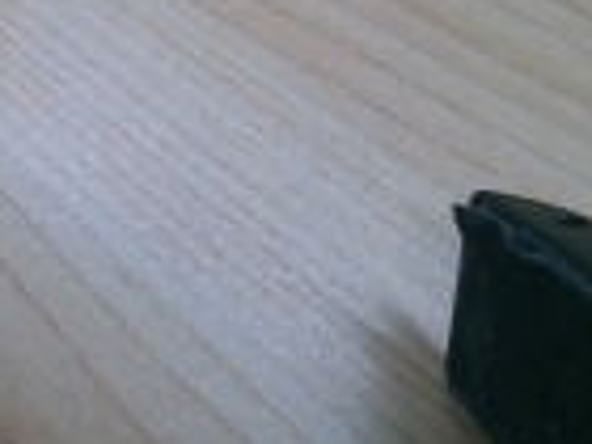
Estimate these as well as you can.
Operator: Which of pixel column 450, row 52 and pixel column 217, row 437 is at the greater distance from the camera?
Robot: pixel column 450, row 52
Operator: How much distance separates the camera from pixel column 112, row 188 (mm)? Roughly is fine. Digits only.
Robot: 112
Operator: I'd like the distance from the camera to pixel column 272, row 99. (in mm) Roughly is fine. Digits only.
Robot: 124
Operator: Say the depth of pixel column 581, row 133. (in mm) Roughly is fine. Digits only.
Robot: 132
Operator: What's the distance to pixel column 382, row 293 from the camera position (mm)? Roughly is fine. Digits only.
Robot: 114
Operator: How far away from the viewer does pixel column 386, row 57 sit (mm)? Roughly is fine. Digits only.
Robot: 132
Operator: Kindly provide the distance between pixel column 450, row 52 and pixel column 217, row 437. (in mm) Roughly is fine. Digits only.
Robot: 64
